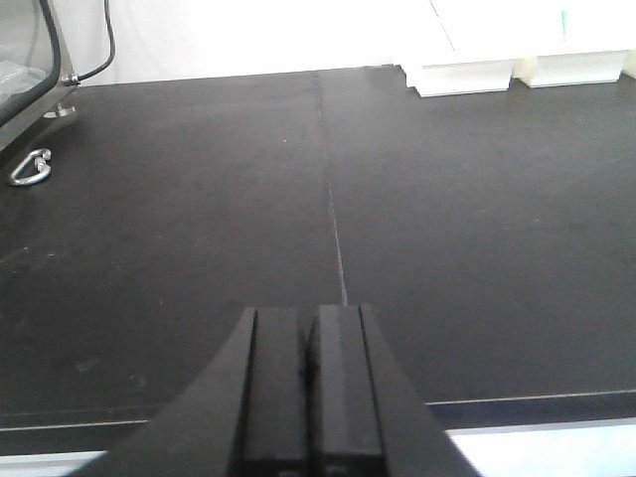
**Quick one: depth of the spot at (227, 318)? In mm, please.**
around 349 mm

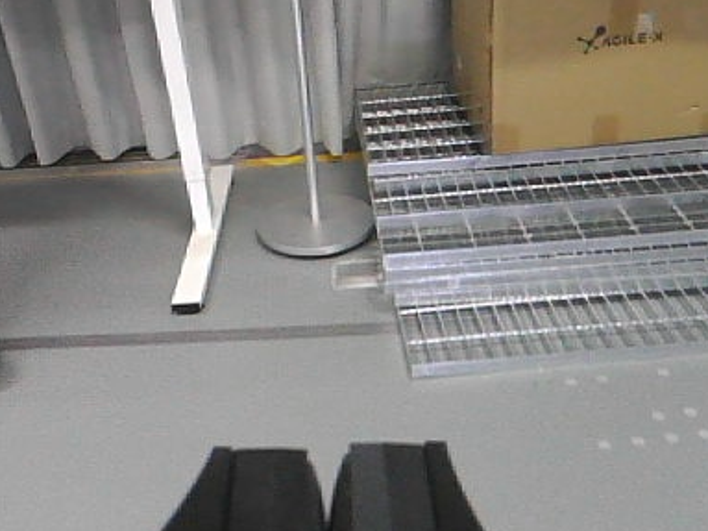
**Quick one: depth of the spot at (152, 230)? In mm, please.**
around 2109 mm

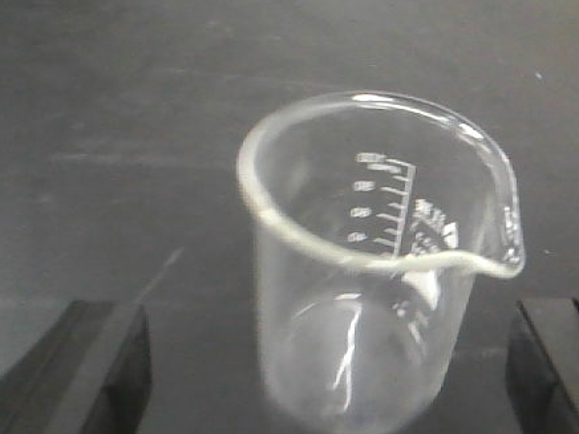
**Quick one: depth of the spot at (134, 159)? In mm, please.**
around 247 mm

